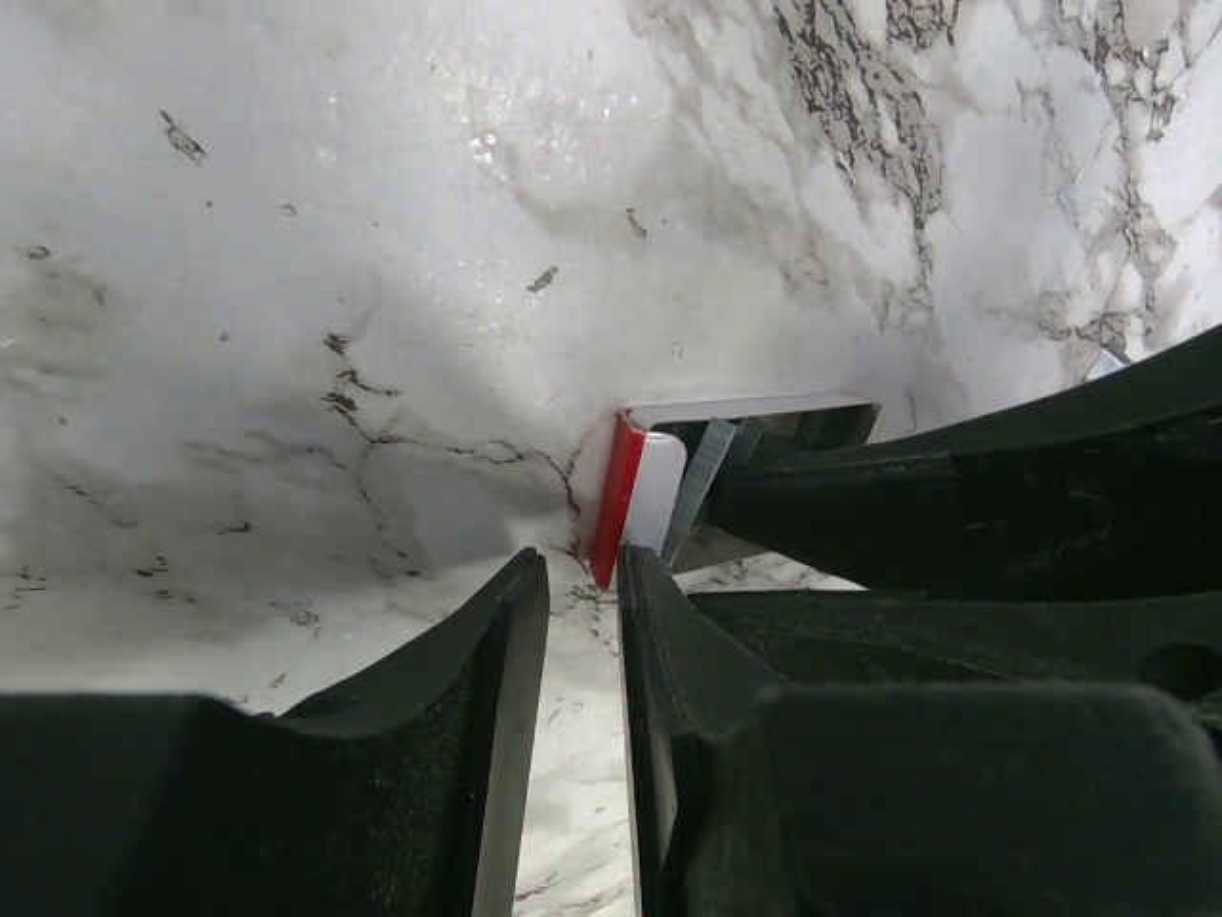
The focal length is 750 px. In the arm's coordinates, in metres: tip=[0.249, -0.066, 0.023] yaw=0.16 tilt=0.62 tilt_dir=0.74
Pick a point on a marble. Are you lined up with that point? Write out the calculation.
Marble: at (350, 262)
Going straight down, the gripper lands at: (554, 530)
Offset right in the picture ≈ -0.032 m
Offset up in the picture ≈ 0.062 m
Picture right, in the arm's axes = (cos(yaw), sin(yaw)) = (cos(0.16), sin(0.16)) = (0.987, 0.159)
Picture up, in the arm's axes = (-sin(yaw), cos(yaw)) = (-0.159, 0.987)
Move = offset right * picture right + offset up * picture up = -0.032 * (0.987, 0.159) + 0.062 * (-0.159, 0.987) = (-0.041, 0.056) m
Target = tip + move = (0.249, -0.066) + (-0.041, 0.056) = (0.208, -0.010) m
Length of the move = sqrt((-0.041)^2 + 0.056^2) = 0.069 m
Lined up (within 0.02 m)? 0.069 >= 0.02, so no
